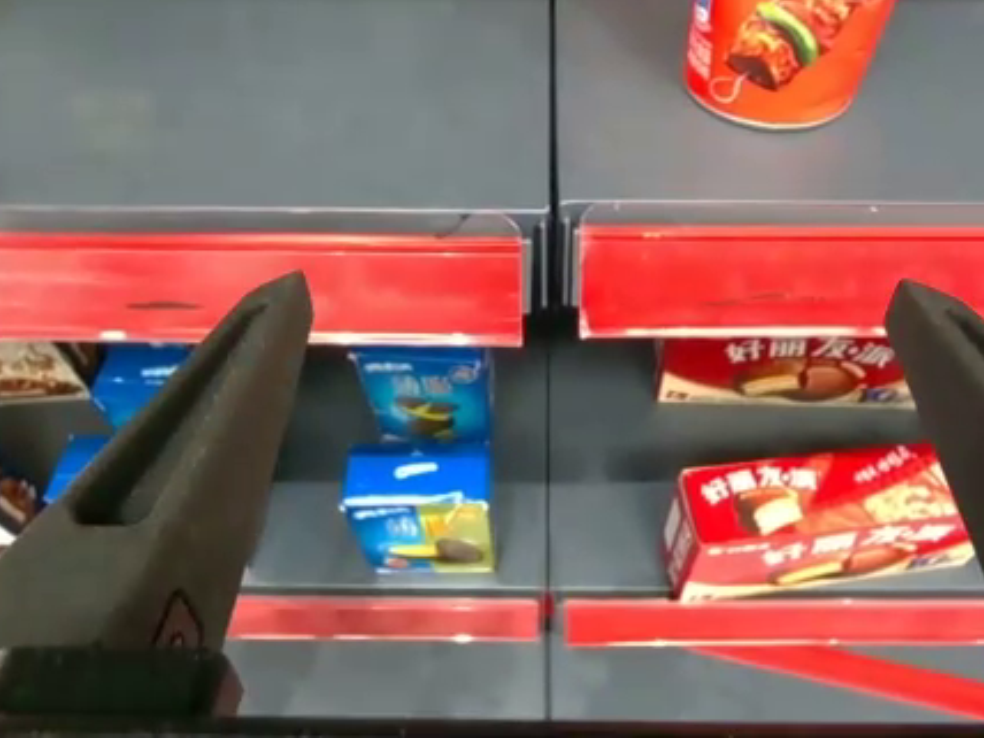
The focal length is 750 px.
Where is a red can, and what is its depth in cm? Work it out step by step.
Position in the image: (796, 5)
Edges: (690, 20), (886, 20)
Size in pixels = 886 - 690 = 196 px
True size: about 6.4 cm
Distance = focal length * true size / size in pixels = 750 * 6.4 / 196 = 24.5 cm
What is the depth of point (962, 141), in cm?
26.9
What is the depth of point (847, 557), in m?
0.525
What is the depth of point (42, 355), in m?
0.609
